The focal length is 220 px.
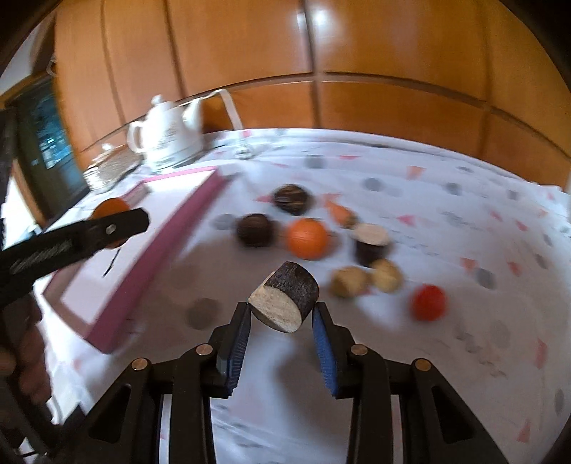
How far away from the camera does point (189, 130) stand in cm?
42.4

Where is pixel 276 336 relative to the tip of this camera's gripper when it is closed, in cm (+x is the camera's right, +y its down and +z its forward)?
(-0.4, 2.7, 2.1)

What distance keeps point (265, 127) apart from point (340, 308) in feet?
1.582

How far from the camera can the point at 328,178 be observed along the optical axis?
0.313 metres

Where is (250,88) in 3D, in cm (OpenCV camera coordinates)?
(-7.1, -38.6, 42.2)

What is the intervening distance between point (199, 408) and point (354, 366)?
0.183 ft

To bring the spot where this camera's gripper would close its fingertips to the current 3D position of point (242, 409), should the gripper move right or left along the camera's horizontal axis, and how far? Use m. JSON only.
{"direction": "left", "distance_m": 0.025}

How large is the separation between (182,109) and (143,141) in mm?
123

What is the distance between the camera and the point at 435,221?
22.6 centimetres

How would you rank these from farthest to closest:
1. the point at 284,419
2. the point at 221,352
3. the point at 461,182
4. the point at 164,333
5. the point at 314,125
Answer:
1. the point at 314,125
2. the point at 461,182
3. the point at 164,333
4. the point at 284,419
5. the point at 221,352

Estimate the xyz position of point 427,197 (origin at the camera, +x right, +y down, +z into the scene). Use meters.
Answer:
(0.214, -0.075, 0.262)

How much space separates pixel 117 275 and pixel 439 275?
1.152 feet

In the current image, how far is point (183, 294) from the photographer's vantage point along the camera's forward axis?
18.5 centimetres

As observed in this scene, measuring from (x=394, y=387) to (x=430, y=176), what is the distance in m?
0.326

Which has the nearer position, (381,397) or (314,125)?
(381,397)

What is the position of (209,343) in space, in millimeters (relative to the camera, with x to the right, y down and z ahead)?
(-29, 39, 81)

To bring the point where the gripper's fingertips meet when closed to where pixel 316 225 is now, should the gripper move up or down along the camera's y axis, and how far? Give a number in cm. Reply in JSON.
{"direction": "up", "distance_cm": 5.7}

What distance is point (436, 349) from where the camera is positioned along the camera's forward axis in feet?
0.397

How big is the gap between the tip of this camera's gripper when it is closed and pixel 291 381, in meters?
0.050

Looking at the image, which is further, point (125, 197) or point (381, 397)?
point (125, 197)

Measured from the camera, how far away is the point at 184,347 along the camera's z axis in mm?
147

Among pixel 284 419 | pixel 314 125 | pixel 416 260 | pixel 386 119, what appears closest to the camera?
pixel 284 419

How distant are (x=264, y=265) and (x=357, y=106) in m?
0.401

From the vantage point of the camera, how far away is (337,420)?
0.330 ft

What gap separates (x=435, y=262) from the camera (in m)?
0.181

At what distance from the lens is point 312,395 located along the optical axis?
0.379ft

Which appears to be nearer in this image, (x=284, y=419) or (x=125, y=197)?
(x=284, y=419)
